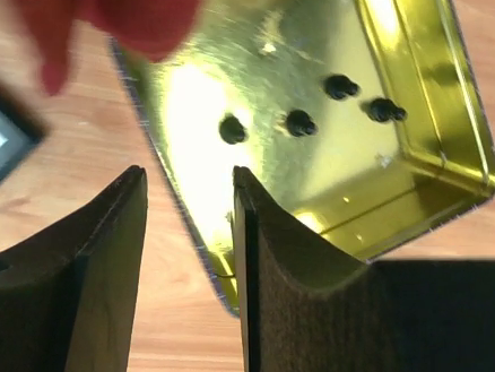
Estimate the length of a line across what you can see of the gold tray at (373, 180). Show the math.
True span ≈ 17.7 cm
Edge pixels: (163, 168), (465, 51)
Span in pixels = sqrt((465 - 163)^2 + (168 - 51)^2) = 324 px
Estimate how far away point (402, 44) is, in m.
0.302
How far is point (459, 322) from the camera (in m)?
0.031
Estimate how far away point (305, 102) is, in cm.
29.6
